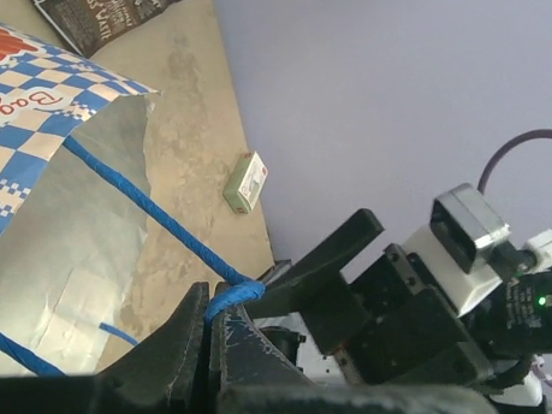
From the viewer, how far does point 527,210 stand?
77.8cm

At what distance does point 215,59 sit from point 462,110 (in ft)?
1.422

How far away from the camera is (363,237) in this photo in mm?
316

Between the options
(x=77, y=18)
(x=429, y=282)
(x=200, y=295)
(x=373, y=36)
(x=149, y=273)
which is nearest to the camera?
(x=200, y=295)

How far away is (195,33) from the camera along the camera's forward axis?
80.5 centimetres

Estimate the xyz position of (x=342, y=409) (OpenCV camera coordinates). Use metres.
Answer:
(0.004, 0.014, 0.032)

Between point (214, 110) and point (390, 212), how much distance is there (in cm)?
37.0

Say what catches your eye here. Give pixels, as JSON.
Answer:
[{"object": "blue cord handle", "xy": [156, 213]}]

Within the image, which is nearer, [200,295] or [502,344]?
[200,295]

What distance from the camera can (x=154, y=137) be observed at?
2.237 ft

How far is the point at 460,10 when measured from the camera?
2.442 ft

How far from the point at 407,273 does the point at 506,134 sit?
0.547m

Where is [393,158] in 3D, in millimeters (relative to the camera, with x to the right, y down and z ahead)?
(208, -86, 849)

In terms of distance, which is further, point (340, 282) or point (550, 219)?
point (550, 219)

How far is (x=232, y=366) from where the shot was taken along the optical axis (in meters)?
0.079

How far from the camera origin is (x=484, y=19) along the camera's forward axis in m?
0.733

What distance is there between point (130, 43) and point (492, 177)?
60.5cm

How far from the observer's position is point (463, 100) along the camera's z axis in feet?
2.544
